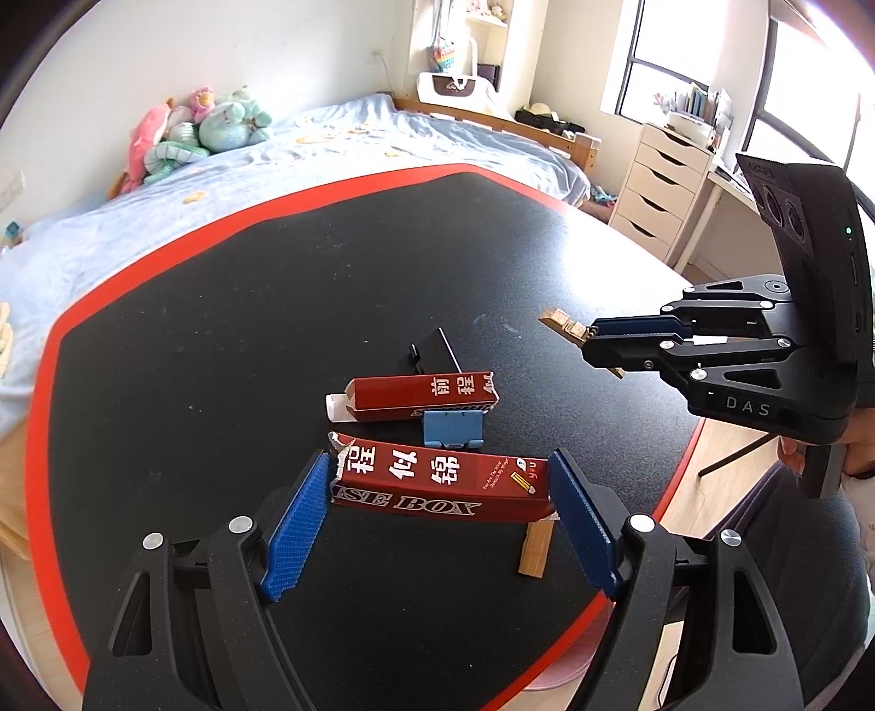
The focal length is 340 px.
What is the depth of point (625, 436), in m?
0.20
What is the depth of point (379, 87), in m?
1.19
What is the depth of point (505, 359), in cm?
22.7
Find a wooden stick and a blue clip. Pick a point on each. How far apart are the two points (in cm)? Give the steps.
Wooden stick: at (536, 546), depth ≈ 14.4 cm
Blue clip: at (444, 428), depth ≈ 17.5 cm
Offset across the image ≈ 7.1 cm
Depth offset = 17.5 - 14.4 = 3.1 cm
Distance = √(offset across the image² + depth offset²) = √(7.1² + 3.1²) = 7.7 cm
